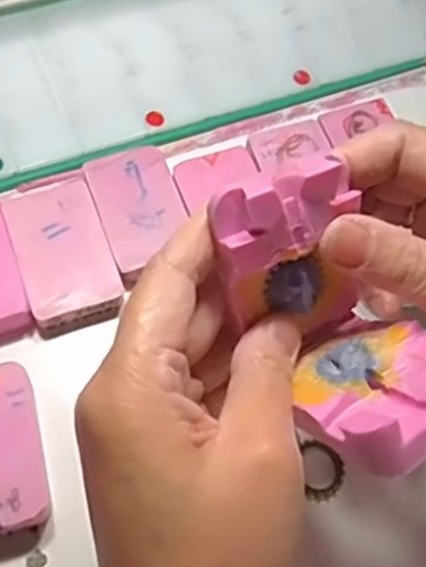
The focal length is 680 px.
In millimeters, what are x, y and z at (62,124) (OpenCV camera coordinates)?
(-85, -90, 379)

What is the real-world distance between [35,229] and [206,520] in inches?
8.29

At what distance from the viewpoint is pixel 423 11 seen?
17.50 inches

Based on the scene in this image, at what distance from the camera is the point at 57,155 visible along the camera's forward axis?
1.221 feet

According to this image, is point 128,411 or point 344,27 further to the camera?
point 344,27

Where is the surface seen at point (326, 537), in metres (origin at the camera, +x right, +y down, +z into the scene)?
(0.051, 0.114, 0.310)

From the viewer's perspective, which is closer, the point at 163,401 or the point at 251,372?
the point at 163,401

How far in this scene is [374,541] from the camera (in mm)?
314

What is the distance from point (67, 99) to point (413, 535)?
0.961 feet

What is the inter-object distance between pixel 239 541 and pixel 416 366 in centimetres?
7.3

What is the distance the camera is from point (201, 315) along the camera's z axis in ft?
0.710

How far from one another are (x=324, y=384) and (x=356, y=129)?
221mm

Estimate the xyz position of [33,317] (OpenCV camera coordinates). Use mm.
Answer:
(-86, 16, 327)

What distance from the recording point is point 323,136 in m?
0.381

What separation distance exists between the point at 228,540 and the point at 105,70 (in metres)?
0.303

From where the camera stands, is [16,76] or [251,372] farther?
[16,76]

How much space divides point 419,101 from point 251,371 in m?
0.443

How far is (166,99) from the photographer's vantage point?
0.394m

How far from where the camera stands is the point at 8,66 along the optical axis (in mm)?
390

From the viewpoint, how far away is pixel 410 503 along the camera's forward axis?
32.4 centimetres

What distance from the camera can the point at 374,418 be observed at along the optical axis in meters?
0.181

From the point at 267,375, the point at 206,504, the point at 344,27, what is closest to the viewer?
the point at 206,504

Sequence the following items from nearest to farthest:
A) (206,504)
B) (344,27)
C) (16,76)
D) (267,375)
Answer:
(206,504)
(267,375)
(16,76)
(344,27)
